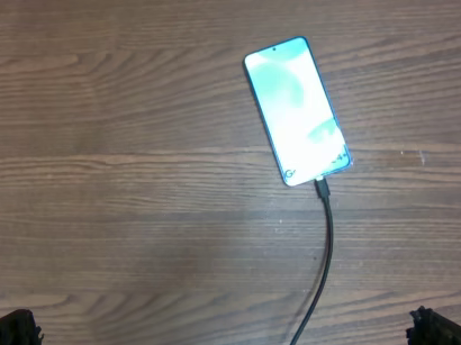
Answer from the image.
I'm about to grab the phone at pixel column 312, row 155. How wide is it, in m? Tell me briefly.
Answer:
About 0.075 m, judging by the image.
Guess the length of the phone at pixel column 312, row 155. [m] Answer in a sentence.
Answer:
It's about 0.153 m long.
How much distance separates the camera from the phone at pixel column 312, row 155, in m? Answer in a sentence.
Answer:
It's about 0.399 m away.
